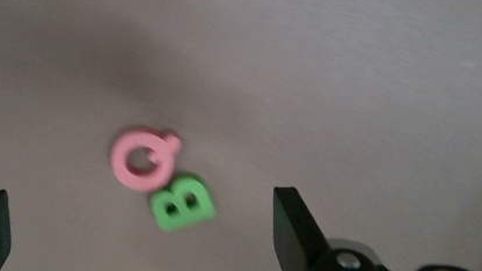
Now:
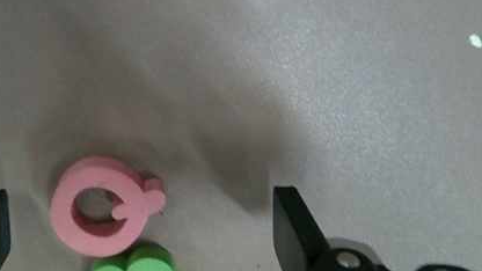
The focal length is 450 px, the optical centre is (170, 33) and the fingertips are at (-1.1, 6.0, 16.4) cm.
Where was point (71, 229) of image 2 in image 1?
[127, 176]
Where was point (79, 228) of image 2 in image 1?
[132, 175]
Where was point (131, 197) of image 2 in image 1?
[161, 148]
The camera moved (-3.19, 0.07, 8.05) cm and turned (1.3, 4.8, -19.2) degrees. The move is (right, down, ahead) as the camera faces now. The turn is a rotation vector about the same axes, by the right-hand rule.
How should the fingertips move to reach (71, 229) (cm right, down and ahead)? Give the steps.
Match in image 1: (127, 176)
Lens distortion: small
Corrected for the turn = (127, 176) rotated by (-1.3, -4.8, 19.2) degrees = (41, 160)
Disparity in y = 160 - 229 = -69 px
Pixels from centre = 160 - 33 = 127 px
Depth = (focal length · move down - pixels from centre · move ahead) / disparity = (450 · 0.07 - 127 · 8.05) / (-69) = (31.5 - 1022.35) / (-69) = -990.85 / (-69) = 14.4 cm
Right of the camera = (x - centre x) · depth / focal length = (71 - 170) · 14.4 / 450 = -3.2 cm
Down from the camera = (y - centre y) · depth / focal length = (229 - 33) · 14.4 / 450 = 6.3 cm
Offset = (right, down, depth) - fingertips = (-3.2, 6.3, 14.4) - (-1.1, 6.0, 16.4) = (-2.1, 0.3, -2.0) cm
Between the fingers? maybe
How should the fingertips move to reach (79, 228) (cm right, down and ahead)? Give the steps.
Match in image 1: (132, 175)
Lens distortion: small
Corrected for the turn = (132, 175) rotated by (-1.3, -4.8, 19.2) degrees = (46, 161)
Disparity in y = 161 - 228 = -67 px
Pixels from centre = 161 - 33 = 128 px
Depth = (focal length · move down - pixels from centre · move ahead) / disparity = (450 · 0.07 - 128 · 8.05) / (-67) = (31.5 - 1030.4) / (-67) = -998.9 / (-67) = 14.9 cm
Right of the camera = (x - centre x) · depth / focal length = (79 - 170) · 14.9 / 450 = -3.0 cm
Down from the camera = (y - centre y) · depth / focal length = (228 - 33) · 14.9 / 450 = 6.5 cm
Offset = (right, down, depth) - fingertips = (-3.0, 6.5, 14.9) - (-1.1, 6.0, 16.4) = (-1.9, 0.5, -1.5) cm
Between the fingers? yes
